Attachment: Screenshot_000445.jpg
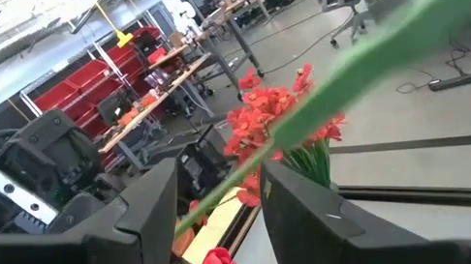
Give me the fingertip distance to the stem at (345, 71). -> The stem at (345, 71) is 0.052 m away.
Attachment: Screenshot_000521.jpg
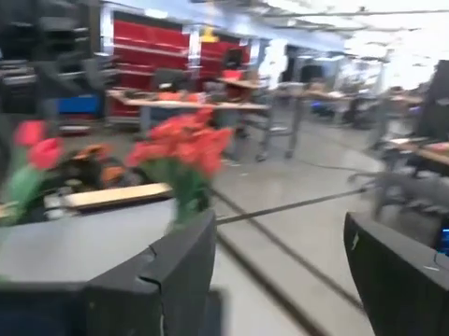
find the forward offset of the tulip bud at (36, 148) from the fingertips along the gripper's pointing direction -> The tulip bud at (36, 148) is 0.282 m ahead.
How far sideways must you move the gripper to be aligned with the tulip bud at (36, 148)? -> Around 0.296 m to the left.
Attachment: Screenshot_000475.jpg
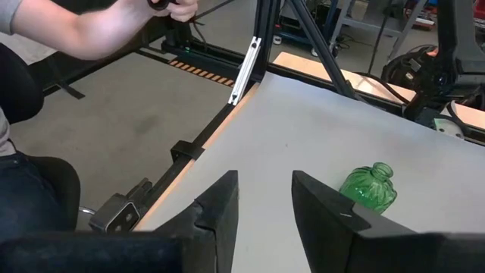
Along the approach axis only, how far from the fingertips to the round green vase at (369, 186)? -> The round green vase at (369, 186): 0.193 m.
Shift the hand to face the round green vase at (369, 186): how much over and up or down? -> Translate 0.161 m to the right and 0.123 m down.
